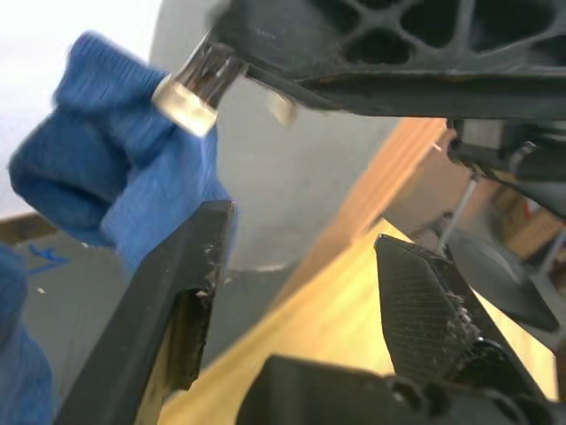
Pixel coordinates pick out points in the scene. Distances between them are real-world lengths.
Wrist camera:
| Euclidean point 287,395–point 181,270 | 3.2 centimeters. |
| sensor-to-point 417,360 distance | 7.2 centimeters. |
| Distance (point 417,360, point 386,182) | 34.7 centimeters. |
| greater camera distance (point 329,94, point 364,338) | Point 364,338. |
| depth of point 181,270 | 6.5 centimeters. |
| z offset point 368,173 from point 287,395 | 37.3 centimeters. |
